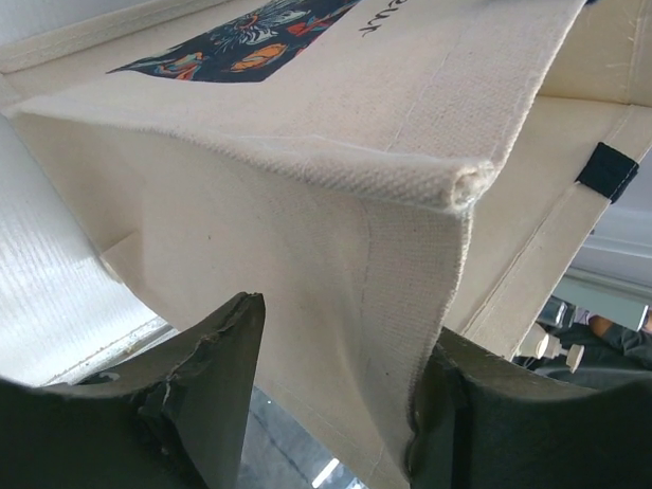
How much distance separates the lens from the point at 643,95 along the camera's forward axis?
0.297 m

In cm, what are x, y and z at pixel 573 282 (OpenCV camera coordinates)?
(47.7, 7.2, 79.7)

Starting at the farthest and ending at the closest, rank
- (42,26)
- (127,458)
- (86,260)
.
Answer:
(86,260) > (42,26) > (127,458)

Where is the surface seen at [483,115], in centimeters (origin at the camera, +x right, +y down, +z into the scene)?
(3.0, -2.4, 7.8)

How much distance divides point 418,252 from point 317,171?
25 mm

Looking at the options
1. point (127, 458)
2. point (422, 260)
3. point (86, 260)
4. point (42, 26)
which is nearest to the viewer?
point (127, 458)

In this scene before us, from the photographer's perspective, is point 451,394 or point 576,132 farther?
point 576,132

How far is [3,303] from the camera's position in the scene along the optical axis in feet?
0.781

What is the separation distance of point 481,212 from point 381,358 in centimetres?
19.3

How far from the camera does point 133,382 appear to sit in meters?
0.070

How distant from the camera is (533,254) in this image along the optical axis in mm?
247

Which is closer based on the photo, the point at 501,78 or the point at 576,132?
the point at 501,78

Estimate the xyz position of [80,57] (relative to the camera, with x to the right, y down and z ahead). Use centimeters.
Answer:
(-13.6, -10.4, 22.8)

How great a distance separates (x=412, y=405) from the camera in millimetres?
100

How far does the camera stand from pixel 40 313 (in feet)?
0.836

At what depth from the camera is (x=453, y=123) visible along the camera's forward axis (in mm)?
80

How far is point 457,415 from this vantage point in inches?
2.78

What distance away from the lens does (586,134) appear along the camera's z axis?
30.0cm

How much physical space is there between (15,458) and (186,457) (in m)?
0.036

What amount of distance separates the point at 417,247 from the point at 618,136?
294mm

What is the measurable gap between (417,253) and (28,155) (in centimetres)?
24.2

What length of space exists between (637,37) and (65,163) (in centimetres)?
37.1

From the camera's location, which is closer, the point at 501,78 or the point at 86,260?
the point at 501,78
